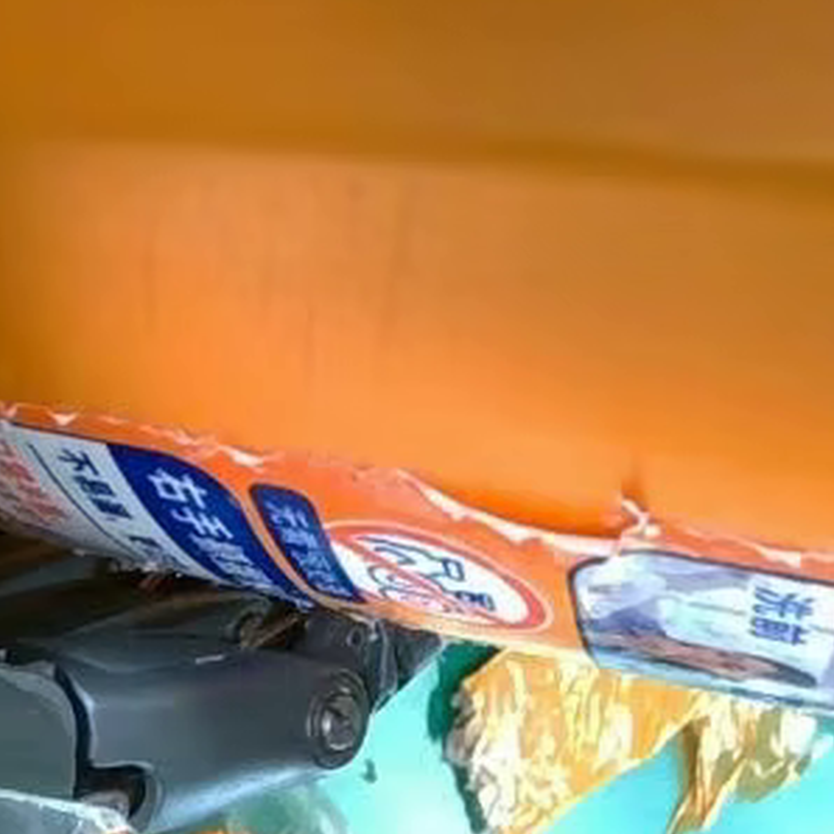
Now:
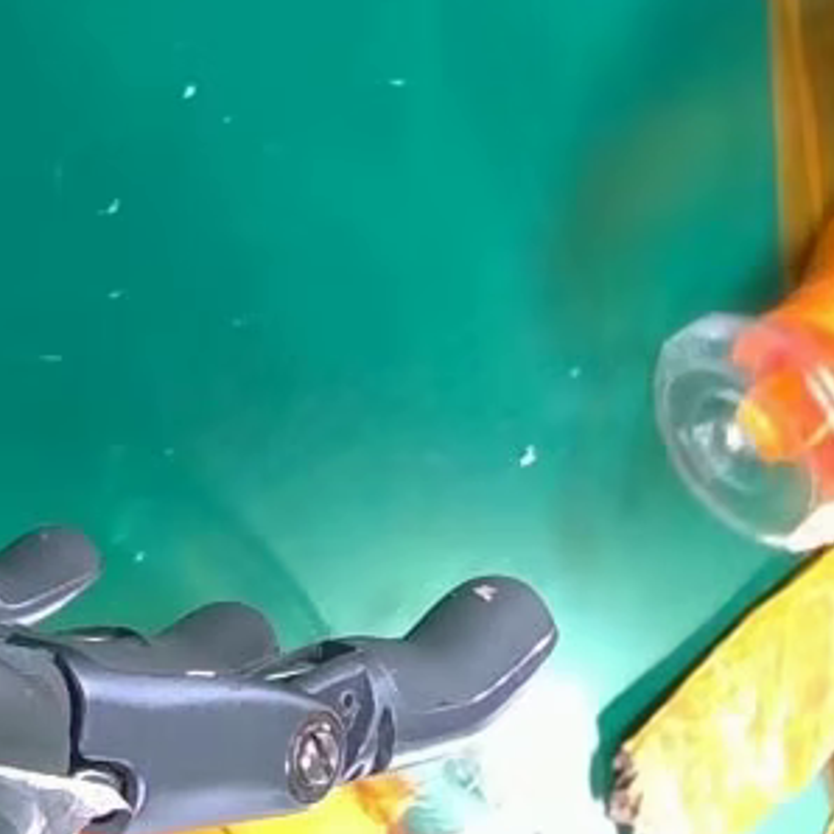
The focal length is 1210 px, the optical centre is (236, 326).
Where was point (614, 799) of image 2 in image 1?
[451, 738]
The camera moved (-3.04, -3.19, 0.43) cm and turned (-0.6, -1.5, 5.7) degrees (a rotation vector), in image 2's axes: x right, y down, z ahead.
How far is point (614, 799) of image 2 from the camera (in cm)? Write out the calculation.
Same point in image 1: (451, 738)
Lens distortion: small
Without the rotation = (451, 738) rotated by (0.6, 1.5, -5.7) degrees = (522, 701)
Disparity in y = 701 - 799 = -98 px
Pixels from centre = 701 - 326 = 375 px
Depth = (focal length * move down - pixels from centre * move ahead) / disparity = (1210 * (-3.19) - 375 * 0.43) / (-98) = (-3859.9 - 161.25) / (-98) = -4021.15 / (-98) = 41.0 cm
